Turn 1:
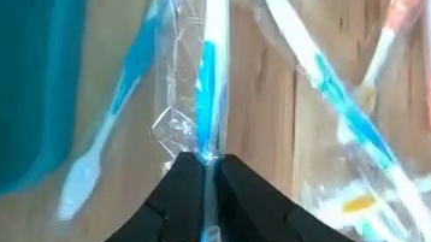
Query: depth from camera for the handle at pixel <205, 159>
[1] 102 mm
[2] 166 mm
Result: [1]
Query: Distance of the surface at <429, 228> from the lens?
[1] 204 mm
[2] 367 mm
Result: [1]
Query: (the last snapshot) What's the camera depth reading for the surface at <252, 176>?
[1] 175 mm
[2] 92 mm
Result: [2]
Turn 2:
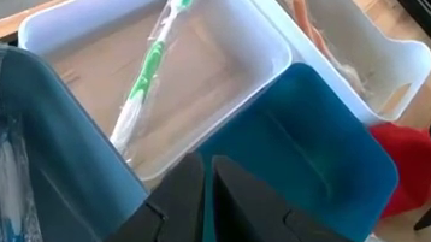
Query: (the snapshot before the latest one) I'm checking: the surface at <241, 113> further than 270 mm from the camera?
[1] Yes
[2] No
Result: [2]
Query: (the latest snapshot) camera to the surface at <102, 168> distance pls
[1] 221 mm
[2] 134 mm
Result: [1]
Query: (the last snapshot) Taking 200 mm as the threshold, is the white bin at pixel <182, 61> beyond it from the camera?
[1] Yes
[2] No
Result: [1]
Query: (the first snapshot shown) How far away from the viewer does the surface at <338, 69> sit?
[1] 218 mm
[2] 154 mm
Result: [1]
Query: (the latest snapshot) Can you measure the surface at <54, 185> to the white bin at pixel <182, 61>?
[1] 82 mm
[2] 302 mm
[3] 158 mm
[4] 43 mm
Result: [3]
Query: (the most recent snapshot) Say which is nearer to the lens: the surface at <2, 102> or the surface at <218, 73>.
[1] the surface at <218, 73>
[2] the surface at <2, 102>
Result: [2]
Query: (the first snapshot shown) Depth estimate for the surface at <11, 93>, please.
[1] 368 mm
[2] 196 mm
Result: [2]
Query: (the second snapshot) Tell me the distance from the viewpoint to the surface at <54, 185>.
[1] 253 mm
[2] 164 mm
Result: [1]
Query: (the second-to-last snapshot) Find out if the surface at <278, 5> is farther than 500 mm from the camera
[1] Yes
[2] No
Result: [2]
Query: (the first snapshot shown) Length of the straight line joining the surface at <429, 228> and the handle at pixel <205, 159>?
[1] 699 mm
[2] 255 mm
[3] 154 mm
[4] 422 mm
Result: [3]
